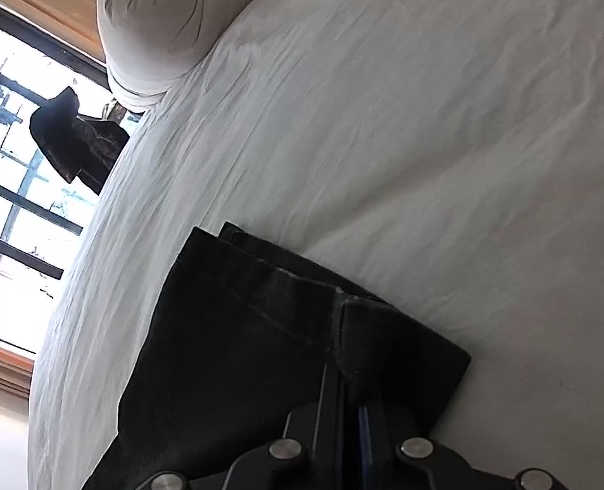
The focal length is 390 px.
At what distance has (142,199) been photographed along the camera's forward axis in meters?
0.582

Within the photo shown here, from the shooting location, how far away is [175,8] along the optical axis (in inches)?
29.89

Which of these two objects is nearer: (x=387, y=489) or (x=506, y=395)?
(x=387, y=489)

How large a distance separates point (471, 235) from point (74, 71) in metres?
2.886

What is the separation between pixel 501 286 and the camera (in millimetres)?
103

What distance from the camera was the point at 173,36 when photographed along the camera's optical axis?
81.3cm

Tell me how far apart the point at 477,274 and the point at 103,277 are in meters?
0.594

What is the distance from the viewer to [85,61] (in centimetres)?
218.1

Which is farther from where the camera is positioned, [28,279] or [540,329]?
[28,279]

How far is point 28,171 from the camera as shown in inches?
88.13

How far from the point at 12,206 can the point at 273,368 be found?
9.496 ft

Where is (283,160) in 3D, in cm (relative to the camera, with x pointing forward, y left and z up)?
(24.9, 1.2, 5.4)

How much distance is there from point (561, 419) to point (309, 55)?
0.327 meters

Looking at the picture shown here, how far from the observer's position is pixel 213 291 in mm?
218

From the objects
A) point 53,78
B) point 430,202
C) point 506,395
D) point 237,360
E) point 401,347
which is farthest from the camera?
point 53,78

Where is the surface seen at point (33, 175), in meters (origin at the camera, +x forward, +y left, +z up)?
(2.262, 1.905, 0.519)

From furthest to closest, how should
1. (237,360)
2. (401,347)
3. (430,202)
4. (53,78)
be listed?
(53,78)
(237,360)
(430,202)
(401,347)

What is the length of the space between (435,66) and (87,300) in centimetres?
65.9

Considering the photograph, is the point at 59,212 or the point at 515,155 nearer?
the point at 515,155

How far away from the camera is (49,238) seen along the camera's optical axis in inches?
94.16

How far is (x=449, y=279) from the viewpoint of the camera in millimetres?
118

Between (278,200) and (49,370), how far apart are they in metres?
0.935

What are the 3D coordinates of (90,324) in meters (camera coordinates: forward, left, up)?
(0.524, 0.323, -0.112)
